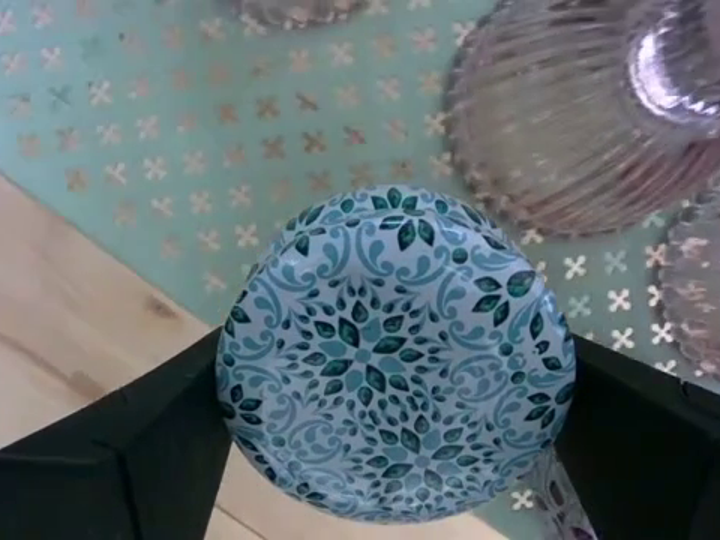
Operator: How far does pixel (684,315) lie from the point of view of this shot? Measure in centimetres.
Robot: 13.8 cm from the camera.
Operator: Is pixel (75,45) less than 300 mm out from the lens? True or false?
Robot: true
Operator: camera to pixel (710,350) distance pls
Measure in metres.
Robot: It's 0.138 m away.
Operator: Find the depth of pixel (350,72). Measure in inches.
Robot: About 5.3 in from the camera.
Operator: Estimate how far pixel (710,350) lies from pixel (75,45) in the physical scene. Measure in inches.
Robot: Straight line: 7.9 in.
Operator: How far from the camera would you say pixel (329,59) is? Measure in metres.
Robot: About 0.136 m from the camera.
